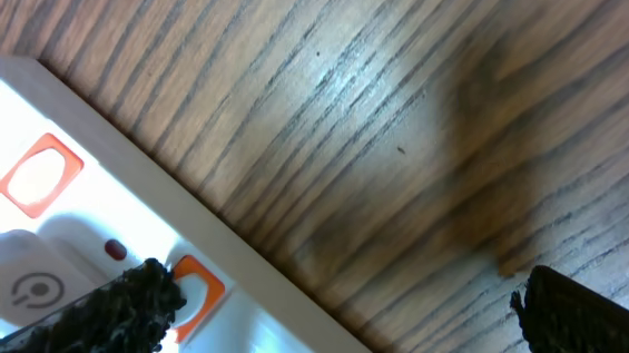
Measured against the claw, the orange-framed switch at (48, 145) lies left.
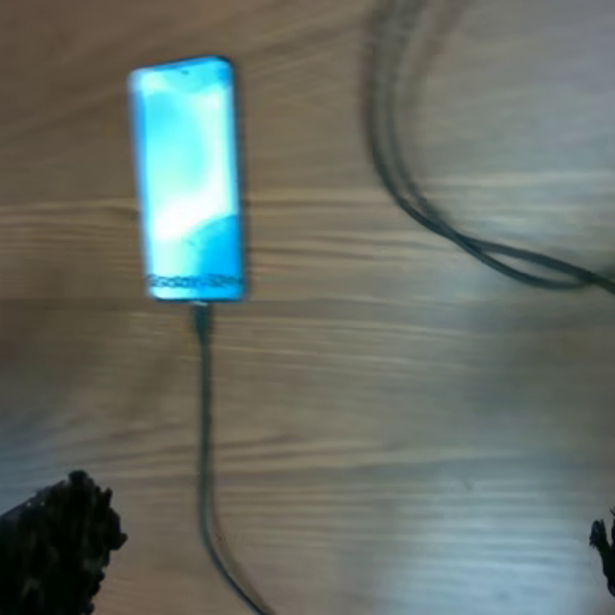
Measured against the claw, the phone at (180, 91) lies left.
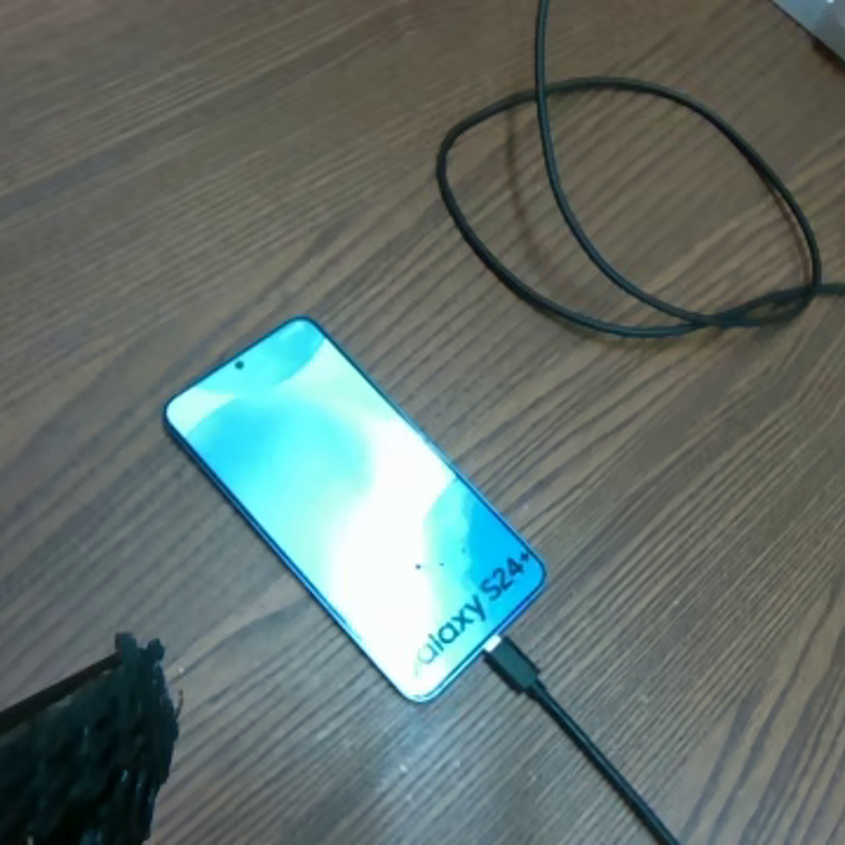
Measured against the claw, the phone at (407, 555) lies left.
